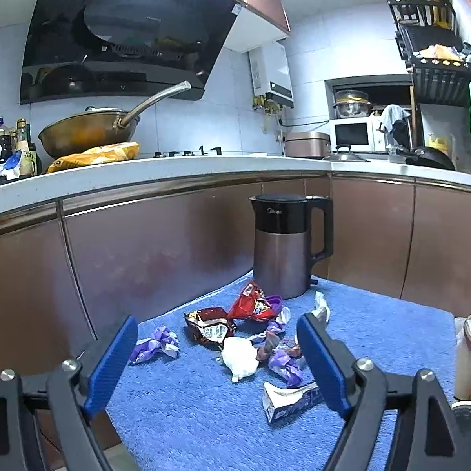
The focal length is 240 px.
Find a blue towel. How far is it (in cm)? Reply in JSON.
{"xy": [195, 431], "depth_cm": 24.8}
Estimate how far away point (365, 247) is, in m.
1.057
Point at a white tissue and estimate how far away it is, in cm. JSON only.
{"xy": [239, 353], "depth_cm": 34.8}
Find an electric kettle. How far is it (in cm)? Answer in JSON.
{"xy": [284, 260], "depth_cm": 54.3}
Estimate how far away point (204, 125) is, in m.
1.212
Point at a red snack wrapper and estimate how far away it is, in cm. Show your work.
Pixel: (252, 305)
Edge pixels: (238, 297), (271, 319)
Span in the image = √((271 - 238)² + (319 - 297)²) = 40 px
Real span ≈ 7.7 cm
Distance from the camera = focal length · real span / span in the image = 240 · 7.7 / 40 = 46.2 cm
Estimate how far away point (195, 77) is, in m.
0.971
